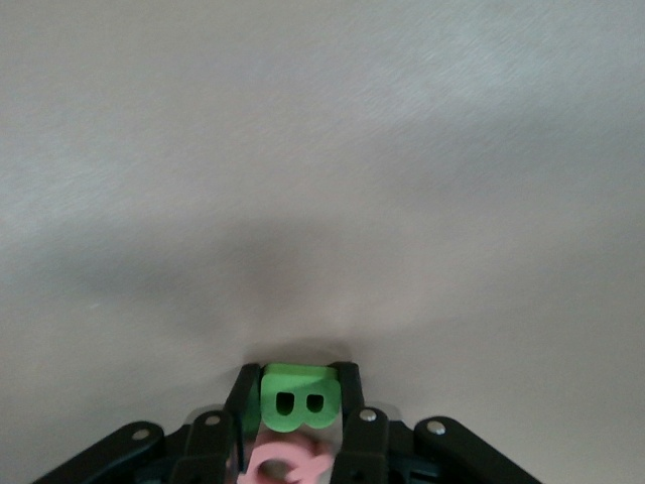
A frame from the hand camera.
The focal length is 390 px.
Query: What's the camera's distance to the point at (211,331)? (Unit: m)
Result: Approximately 0.153 m.
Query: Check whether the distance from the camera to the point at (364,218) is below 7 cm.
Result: No.
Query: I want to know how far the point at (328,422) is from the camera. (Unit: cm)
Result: The point at (328,422) sits about 14.7 cm away.
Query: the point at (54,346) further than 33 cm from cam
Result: No.
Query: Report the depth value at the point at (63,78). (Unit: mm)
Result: About 135 mm from the camera.
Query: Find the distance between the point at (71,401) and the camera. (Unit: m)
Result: Estimated at 0.157 m.
